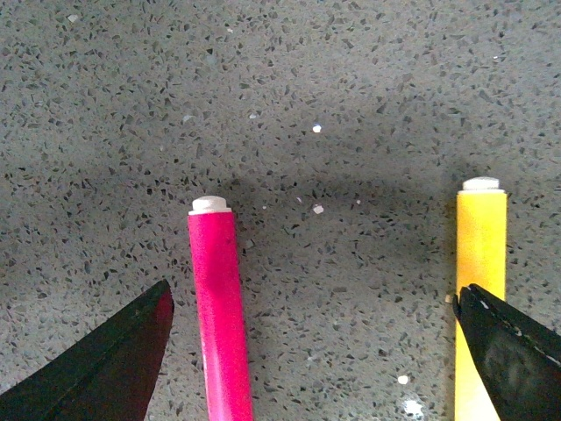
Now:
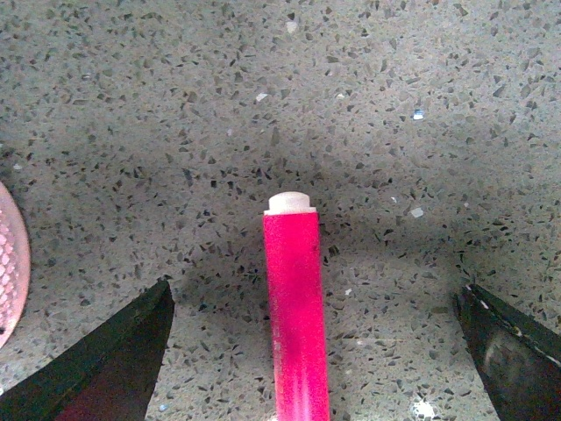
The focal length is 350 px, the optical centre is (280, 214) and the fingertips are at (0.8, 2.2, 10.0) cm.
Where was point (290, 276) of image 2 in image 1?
[211, 265]
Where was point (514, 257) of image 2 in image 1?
[399, 243]
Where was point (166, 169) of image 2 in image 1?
[109, 180]
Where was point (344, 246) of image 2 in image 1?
[259, 239]
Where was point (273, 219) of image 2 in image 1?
[196, 218]
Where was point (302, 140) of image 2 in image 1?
[222, 153]
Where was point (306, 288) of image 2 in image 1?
[225, 275]
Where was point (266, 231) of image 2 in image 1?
[190, 229]
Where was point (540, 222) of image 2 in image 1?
[418, 214]
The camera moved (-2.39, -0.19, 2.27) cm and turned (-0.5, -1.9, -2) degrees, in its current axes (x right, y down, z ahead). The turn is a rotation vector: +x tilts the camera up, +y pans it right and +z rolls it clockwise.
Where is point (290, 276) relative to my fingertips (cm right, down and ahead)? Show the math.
Same point in image 1: (211, 265)
Lens distortion: small
Corrected for the turn = (211, 265) rotated by (0.5, 1.9, 2) degrees = (221, 259)
Shift in x = 221 - 290 = -69 px
Pixels from centre = 221 - 280 = -59 px
Depth = (focal length * move right - pixels from centre * move ahead) / shift = (350 * (-2.39) - (-59) * 2.27) / (-69) = (-836.5 - (-133.93)) / (-69) = -702.57 / (-69) = 10.2 cm
Right of the camera = (x - centre x) * depth / focal length = (290 - 280) * 10.2 / 350 = 0.3 cm
Down from the camera = (y - centre y) * depth / focal length = (276 - 214) * 10.2 / 350 = 1.8 cm
Offset = (right, down, depth) - fingertips = (0.3, 1.8, 10.2) - (0.8, 2.2, 10.0) = (-0.5, -0.4, 0.2) cm
Would the fingertips close on that exact spot? yes
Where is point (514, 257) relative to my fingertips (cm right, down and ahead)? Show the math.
Same point in image 1: (399, 243)
Lens distortion: small
Corrected for the turn = (399, 243) rotated by (0.5, 1.9, 2) degrees = (411, 245)
Shift in x = 411 - 514 = -103 px
Pixels from centre = 411 - 280 = 131 px
Depth = (focal length * move right - pixels from centre * move ahead) / shift = (350 * (-2.39) - 131 * 2.27) / (-103) = (-836.5 - 297.37) / (-103) = -1133.87 / (-103) = 11.0 cm
Right of the camera ≈ 7.5 cm
Down from the camera ≈ 1.4 cm
Offset = (right, down, depth) - fingertips = (7.5, 1.4, 11.0) - (0.8, 2.2, 10.0) = (6.7, -0.8, 1.0) cm
Would the fingertips close on that exact spot? no
